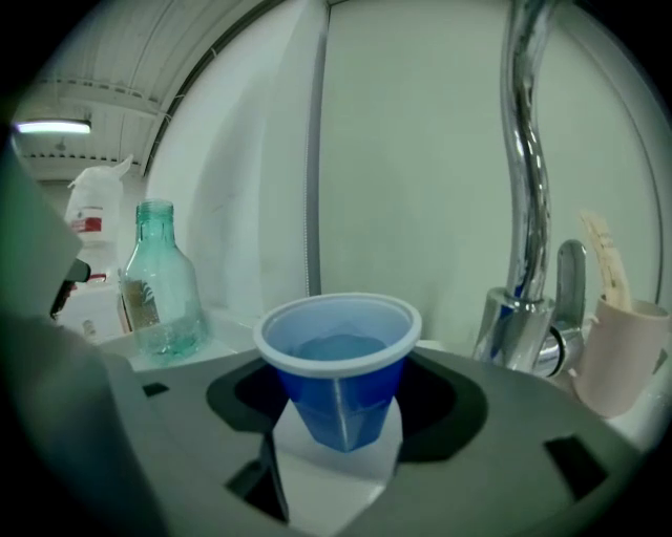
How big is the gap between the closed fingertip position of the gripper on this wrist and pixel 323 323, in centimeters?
1.9

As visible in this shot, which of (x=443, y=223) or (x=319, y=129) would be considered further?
(x=319, y=129)

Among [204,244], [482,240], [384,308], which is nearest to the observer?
[384,308]

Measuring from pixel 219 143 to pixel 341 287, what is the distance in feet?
1.383

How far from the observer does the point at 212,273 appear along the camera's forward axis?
0.274 m

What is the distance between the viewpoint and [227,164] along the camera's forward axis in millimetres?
233

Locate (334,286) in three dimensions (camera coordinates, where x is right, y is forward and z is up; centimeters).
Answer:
(-0.9, 30.8, -4.0)

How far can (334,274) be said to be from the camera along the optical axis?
30.7 cm

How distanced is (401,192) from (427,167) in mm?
67

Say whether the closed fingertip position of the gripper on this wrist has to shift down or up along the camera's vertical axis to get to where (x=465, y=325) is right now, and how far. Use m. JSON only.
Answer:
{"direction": "down", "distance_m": 0.050}

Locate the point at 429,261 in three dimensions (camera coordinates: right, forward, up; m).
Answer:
(0.152, 0.242, 0.008)

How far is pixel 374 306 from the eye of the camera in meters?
0.088

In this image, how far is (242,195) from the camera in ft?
0.702

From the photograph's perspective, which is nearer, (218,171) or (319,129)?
(218,171)

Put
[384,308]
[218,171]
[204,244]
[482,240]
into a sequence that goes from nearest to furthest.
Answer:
[384,308], [482,240], [218,171], [204,244]

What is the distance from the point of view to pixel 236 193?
220 millimetres

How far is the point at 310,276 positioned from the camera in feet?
0.986

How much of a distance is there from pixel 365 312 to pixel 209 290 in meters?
0.360

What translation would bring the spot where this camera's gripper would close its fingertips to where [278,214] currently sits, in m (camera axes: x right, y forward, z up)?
(-0.087, 0.126, 0.135)

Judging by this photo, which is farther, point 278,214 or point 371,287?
point 371,287

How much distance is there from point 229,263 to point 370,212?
26.4cm

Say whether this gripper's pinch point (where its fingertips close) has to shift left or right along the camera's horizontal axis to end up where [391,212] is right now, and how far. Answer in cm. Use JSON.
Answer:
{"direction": "right", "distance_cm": 9.8}

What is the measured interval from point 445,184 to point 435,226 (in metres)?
0.077

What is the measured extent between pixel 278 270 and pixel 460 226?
0.991ft

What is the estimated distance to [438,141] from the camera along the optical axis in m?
0.212

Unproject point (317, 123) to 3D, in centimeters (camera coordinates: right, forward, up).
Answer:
(-4.9, 28.7, 33.0)

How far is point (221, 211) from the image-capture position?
0.245 meters
